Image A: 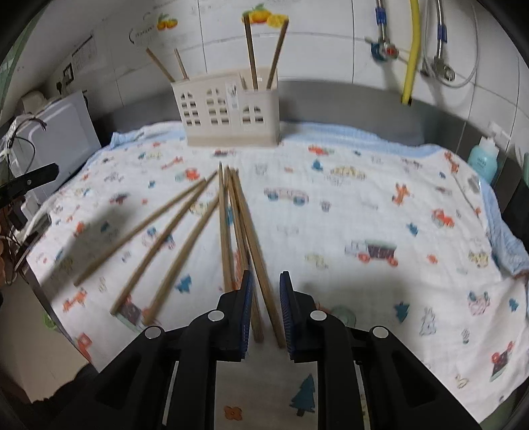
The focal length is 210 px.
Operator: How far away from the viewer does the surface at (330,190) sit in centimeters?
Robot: 25.6cm
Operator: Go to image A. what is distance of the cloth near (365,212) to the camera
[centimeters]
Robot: 22.4cm
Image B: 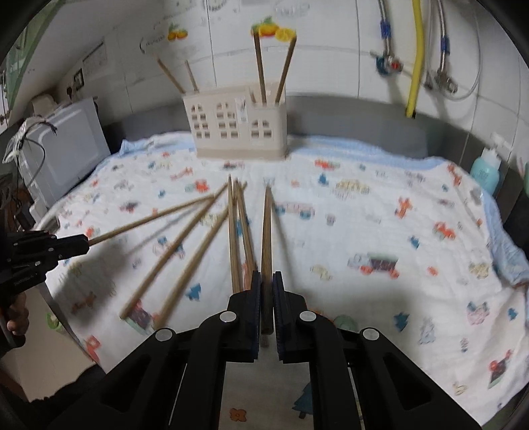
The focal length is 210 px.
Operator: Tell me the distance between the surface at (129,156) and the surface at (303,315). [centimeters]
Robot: 64.9cm
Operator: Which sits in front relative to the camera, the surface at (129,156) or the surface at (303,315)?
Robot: the surface at (303,315)
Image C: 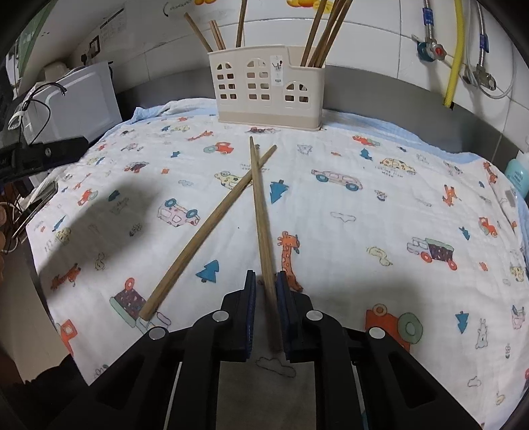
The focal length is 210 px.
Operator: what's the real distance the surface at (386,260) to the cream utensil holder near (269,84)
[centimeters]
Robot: 29.1cm
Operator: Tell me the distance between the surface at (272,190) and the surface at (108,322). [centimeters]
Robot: 18.1cm
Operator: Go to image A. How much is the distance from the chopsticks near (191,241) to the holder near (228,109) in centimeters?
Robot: 23.8cm
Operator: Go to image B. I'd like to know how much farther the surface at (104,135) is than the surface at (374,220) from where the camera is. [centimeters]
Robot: 33.1cm
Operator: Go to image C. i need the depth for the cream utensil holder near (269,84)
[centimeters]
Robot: 27.7cm
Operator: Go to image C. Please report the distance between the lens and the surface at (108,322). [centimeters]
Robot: 10.1cm
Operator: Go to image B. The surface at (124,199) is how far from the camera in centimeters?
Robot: 32.7cm
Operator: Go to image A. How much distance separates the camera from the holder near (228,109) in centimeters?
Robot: 31.8cm
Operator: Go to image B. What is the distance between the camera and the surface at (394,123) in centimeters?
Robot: 35.7cm
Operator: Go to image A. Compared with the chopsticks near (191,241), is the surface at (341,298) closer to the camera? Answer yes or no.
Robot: yes
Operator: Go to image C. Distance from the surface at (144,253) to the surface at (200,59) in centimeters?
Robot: 49.9cm
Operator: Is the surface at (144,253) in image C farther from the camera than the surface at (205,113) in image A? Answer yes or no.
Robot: no
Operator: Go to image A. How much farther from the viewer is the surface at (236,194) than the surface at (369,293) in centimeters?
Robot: 10.5cm
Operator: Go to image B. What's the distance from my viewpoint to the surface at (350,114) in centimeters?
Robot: 38.0cm
